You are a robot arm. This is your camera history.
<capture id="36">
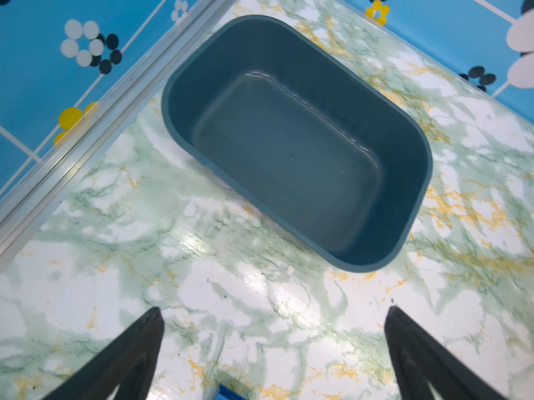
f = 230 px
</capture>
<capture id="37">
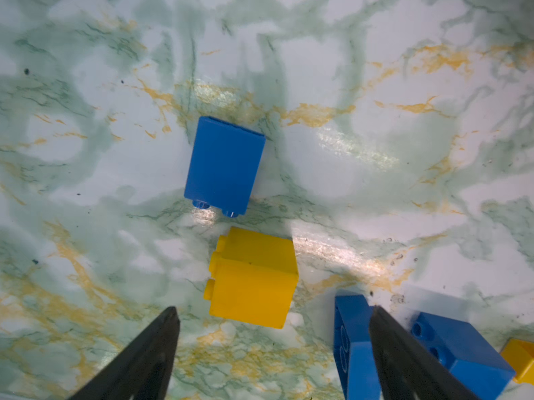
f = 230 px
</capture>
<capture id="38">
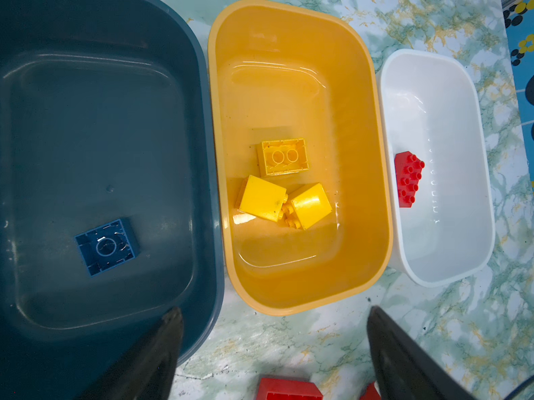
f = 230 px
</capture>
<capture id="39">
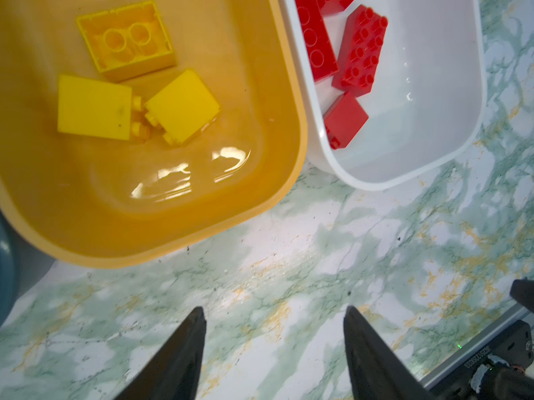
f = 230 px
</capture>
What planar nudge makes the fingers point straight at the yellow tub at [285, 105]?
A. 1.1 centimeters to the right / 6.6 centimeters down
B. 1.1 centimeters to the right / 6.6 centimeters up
B
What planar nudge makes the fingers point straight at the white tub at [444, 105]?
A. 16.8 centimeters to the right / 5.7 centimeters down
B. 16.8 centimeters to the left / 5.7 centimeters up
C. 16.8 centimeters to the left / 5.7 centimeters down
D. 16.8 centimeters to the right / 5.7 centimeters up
D
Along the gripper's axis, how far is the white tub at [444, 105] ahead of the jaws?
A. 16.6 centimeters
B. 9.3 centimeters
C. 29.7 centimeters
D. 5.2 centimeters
A
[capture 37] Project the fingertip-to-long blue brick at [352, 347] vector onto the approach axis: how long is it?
1.3 centimeters
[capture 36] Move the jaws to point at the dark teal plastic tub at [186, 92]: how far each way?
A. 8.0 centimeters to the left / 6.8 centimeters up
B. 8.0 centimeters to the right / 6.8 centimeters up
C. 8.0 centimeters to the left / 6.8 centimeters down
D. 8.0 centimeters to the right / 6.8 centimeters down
A
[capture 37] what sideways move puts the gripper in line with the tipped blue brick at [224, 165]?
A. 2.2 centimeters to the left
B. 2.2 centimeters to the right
A
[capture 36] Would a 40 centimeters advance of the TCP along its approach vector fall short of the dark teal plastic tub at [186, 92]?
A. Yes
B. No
B
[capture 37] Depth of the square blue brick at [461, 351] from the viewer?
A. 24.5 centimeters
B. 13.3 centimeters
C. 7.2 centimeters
B
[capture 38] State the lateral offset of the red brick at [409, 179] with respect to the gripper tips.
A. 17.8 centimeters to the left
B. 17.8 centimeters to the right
B
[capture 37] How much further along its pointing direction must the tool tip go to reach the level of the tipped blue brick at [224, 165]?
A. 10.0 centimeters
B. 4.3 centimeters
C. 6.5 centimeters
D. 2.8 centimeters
B
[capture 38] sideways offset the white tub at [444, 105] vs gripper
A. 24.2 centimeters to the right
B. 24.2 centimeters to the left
A
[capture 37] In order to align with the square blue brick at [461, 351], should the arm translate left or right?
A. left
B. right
B
